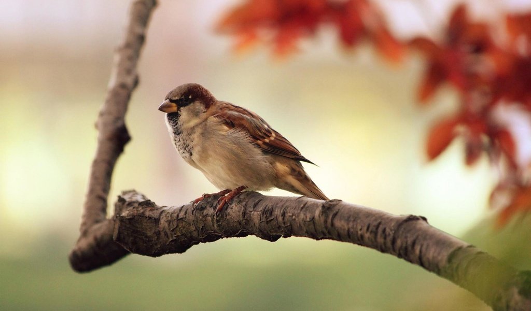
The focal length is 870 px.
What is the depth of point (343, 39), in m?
0.64
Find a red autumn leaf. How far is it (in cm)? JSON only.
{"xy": [441, 137], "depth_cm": 61.9}
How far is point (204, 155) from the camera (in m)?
0.61
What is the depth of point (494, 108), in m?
0.62
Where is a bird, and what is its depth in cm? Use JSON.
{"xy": [233, 147], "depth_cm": 60.6}
